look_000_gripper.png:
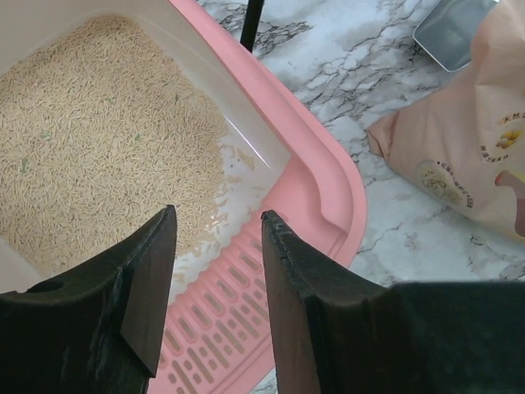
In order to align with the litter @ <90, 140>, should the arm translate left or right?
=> Left, that's it.
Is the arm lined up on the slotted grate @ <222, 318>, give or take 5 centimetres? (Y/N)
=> N
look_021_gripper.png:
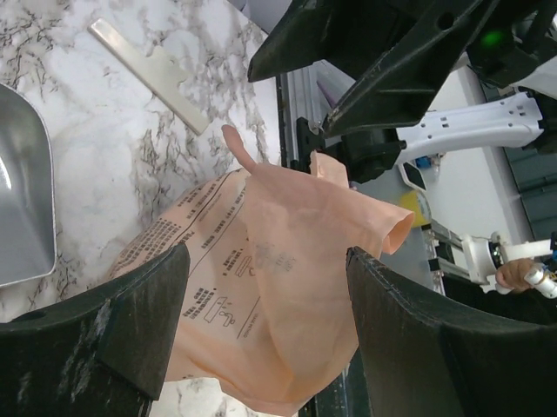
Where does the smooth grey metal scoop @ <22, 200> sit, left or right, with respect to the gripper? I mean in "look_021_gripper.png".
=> The answer is left.
